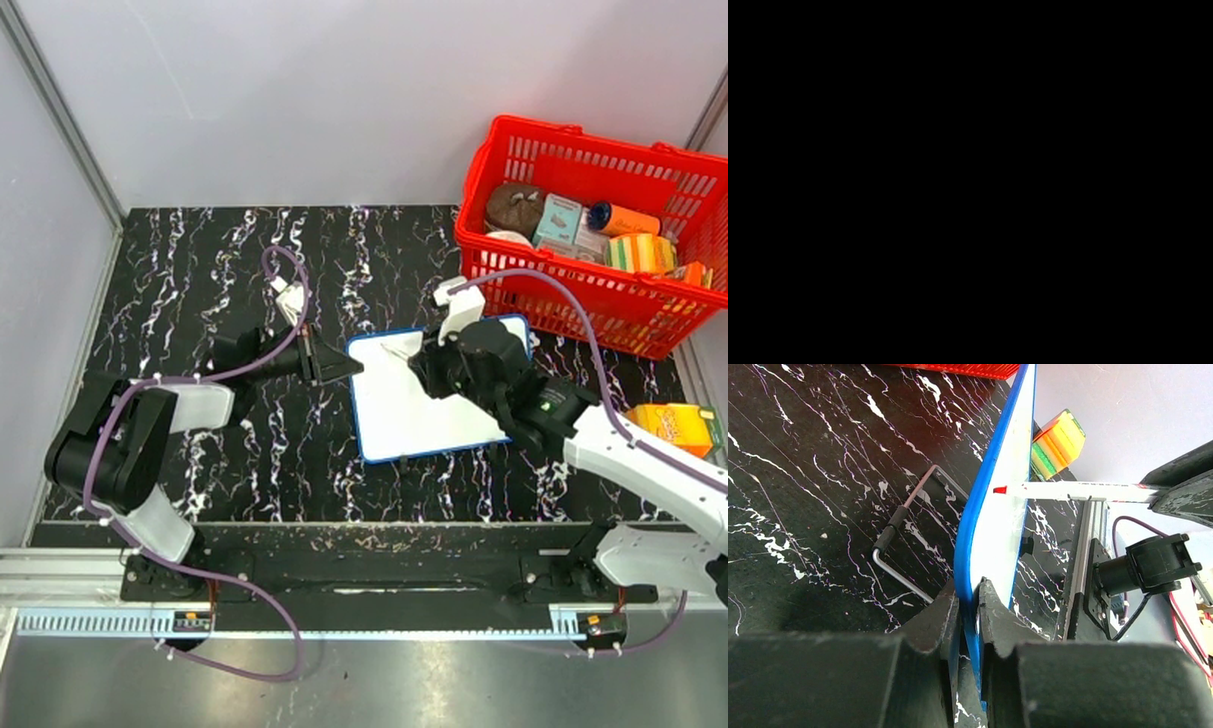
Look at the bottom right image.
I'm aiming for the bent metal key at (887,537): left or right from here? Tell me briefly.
Should be left.
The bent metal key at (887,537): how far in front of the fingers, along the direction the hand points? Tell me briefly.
Looks like 4.0 in.
